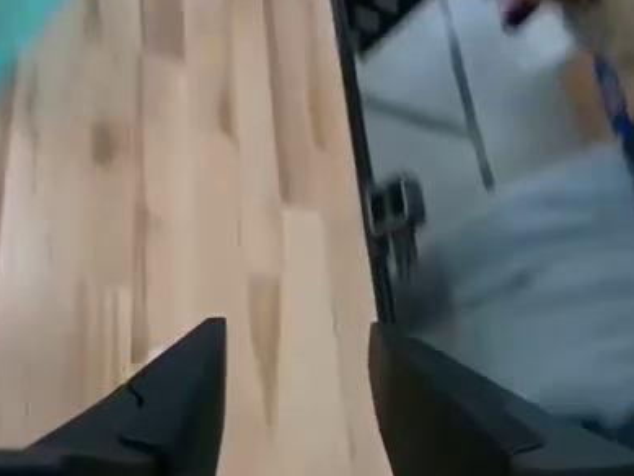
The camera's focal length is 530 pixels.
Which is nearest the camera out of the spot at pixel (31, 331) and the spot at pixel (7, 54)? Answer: That would be the spot at pixel (31, 331).
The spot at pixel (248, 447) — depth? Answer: I'd say 14.9 inches.
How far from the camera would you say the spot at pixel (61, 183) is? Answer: Estimated at 14.9 inches.
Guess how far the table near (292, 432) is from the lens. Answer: Maybe 15.9 inches.
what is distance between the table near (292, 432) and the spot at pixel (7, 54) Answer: approx 14.6 inches
